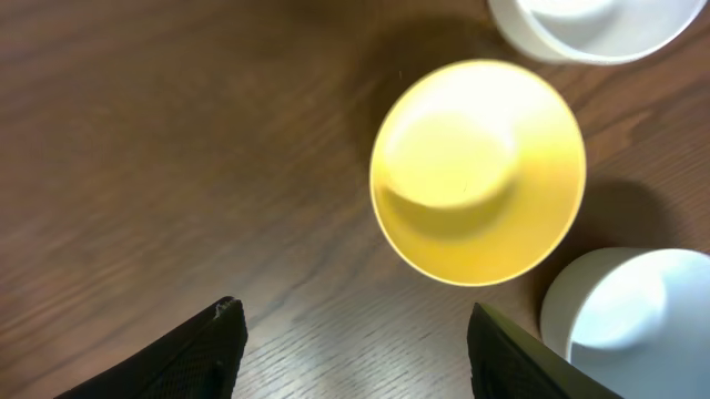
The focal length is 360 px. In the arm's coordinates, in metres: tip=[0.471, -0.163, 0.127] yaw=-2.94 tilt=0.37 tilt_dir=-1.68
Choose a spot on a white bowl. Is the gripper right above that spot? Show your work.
White bowl: at (607, 32)
Spot straight below the gripper: (328, 235)
Gap right in the image ≈ 0.173 m
Gap up in the image ≈ 0.129 m
Image right, in the arm's axes = (cos(yaw), sin(yaw)) = (cos(-2.94), sin(-2.94)) = (-0.980, -0.200)
Image up, in the arm's axes = (-sin(yaw), cos(yaw)) = (0.200, -0.980)
Move = gap right · image right + gap up · image up = 0.173 · (-0.980, -0.200) + 0.129 · (0.200, -0.980) = (-0.144, -0.161) m
New position = tip + move = (0.471, -0.163) + (-0.144, -0.161) = (0.327, -0.324) m
Length of the move = √((-0.144)² + (-0.161)²) = 0.216 m
Lined up (within 0.02 m)? 0.216 ≥ 0.02, so no
